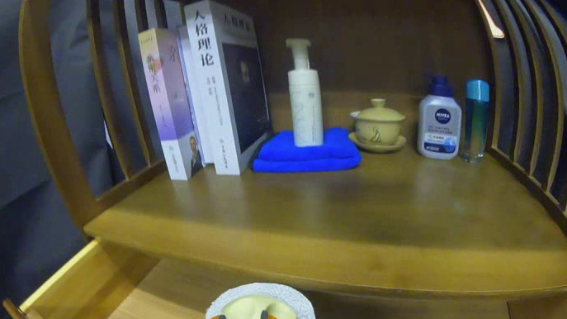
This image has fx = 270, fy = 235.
Can you tell how far the desk at (342,234) is from the camera in m? Just the number.
Answer:
0.202
Can you tell how far the surface at (106,133) is from the camera in m? Just the number.
Answer:
0.717
Can you tell how far the surface at (342,240) is from the camera in m? Just the number.
Answer:
0.194
Can you tell how far the surface at (220,200) is from the camera in m? Just the number.
Answer:
0.274
Can you tell how far the surface at (316,54) is from the camera in m? Just the number.
Answer:
0.429
Can you tell how far the surface at (77,270) is from the camera in m? Just the number.
Answer:
0.190
how far away is the surface at (380,204) from the desk at (342,234)
Use m. Just the number.
Answer:
0.063
what is distance between the surface at (77,270) and the surface at (106,133)
Use m. Just the number.
Answer:
0.667
